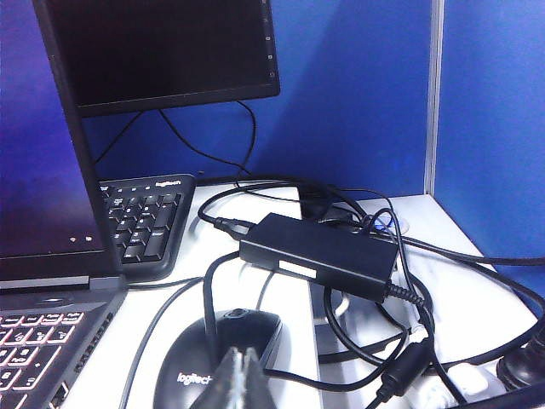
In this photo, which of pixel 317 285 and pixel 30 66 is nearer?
pixel 30 66

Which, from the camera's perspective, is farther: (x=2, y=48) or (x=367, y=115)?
(x=367, y=115)

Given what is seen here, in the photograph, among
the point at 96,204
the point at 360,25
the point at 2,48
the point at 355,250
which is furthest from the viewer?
the point at 360,25

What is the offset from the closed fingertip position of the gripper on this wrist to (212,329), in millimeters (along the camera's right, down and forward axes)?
(-28, 34, 124)

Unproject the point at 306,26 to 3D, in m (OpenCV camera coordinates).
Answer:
(0.037, -0.226, 0.499)

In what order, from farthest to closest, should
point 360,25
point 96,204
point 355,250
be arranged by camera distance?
point 360,25 → point 355,250 → point 96,204

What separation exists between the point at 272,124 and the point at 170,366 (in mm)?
399

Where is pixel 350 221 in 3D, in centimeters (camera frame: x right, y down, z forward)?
(8.9, 2.3, 47.0)

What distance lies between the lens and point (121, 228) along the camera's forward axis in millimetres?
387

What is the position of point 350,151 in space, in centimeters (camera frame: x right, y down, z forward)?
(10.8, -7.7, 57.1)

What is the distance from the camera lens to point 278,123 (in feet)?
1.809

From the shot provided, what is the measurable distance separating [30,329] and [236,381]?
243mm

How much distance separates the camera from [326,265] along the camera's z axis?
1.011ft

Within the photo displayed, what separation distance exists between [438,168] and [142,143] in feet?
1.399

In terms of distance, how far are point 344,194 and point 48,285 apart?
371mm

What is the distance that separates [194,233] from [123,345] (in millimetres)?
158

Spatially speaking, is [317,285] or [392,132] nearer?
[317,285]

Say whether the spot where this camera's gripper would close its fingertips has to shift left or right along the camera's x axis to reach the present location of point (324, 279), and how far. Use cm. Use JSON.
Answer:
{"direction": "right", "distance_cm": 4.6}

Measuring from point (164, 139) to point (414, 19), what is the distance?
372 millimetres

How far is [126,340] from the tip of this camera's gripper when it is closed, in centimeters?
21.5

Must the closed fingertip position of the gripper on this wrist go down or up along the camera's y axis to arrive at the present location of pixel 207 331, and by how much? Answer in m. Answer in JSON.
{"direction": "down", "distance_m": 0.035}

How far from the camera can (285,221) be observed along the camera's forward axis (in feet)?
1.206

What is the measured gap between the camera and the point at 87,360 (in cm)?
26.1

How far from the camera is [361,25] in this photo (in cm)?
50.0

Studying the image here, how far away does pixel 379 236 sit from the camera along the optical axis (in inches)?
17.65

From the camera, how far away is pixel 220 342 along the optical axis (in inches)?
8.52

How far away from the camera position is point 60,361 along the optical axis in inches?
9.25
